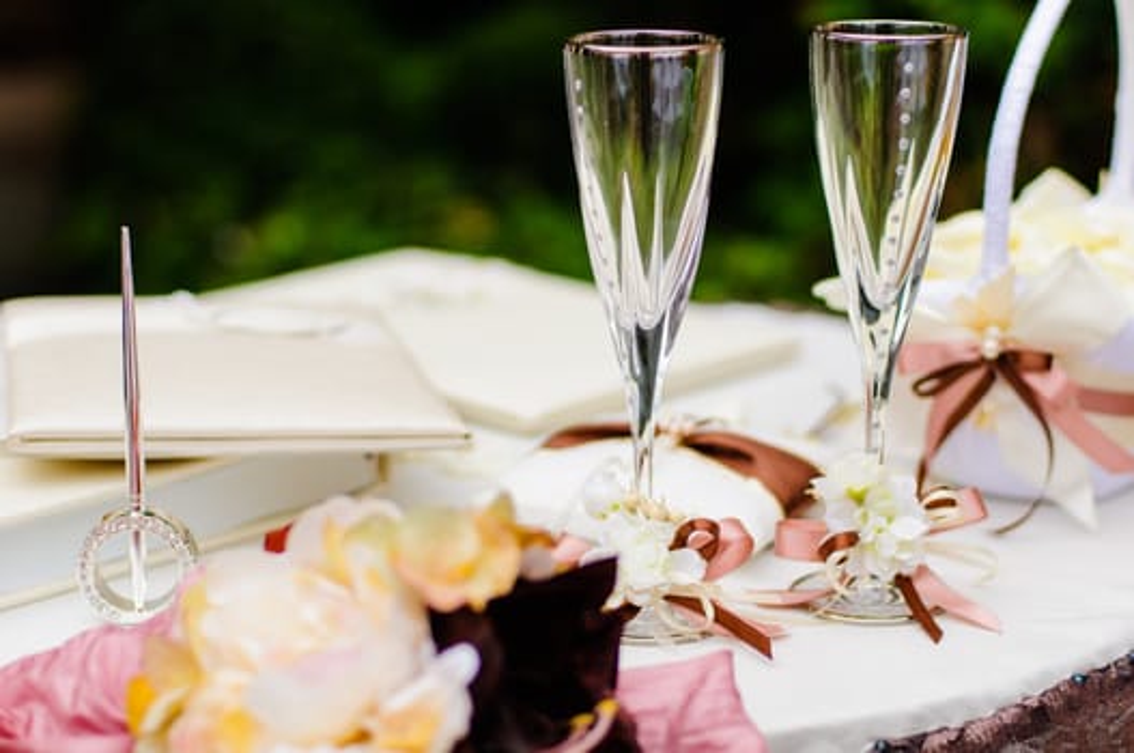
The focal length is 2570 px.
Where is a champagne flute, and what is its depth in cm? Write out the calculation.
Location: (646, 216)
Edges: (642, 31), (650, 637)
Span in pixels = √((650 − 642)² + (637 − 31)²) = 606 px
Actual span ≈ 24.5 cm
Distance = focal length × actual span ÷ span in pixels = 2570 × 24.5 ÷ 606 = 103.9 cm
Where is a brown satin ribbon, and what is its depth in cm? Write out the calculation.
Location: (719, 450)
Edges: (554, 433), (818, 474)
Span in pixels = √((818 − 554)² + (474 − 433)²) = 267 px
Actual span ≈ 12.6 cm
Distance = focal length × actual span ÷ span in pixels = 2570 × 12.6 ÷ 267 = 121.3 cm
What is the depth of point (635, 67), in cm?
101.0
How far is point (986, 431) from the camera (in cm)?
125.8
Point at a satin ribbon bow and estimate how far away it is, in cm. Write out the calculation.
Location: (711, 532)
Edges: (668, 424), (771, 655)
Span in pixels = √((771 − 668)² + (655 − 424)²) = 253 px
Actual span ≈ 10.9 cm
Distance = focal length × actual span ÷ span in pixels = 2570 × 10.9 ÷ 253 = 110.7 cm
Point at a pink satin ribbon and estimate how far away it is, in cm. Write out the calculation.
Location: (919, 579)
Edges: (775, 534), (999, 620)
Span in pixels = √((999 − 775)² + (620 − 534)²) = 240 px
Actual span ≈ 10.5 cm
Distance = focal length × actual span ÷ span in pixels = 2570 × 10.5 ÷ 240 = 112.4 cm
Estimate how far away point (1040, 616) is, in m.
1.125
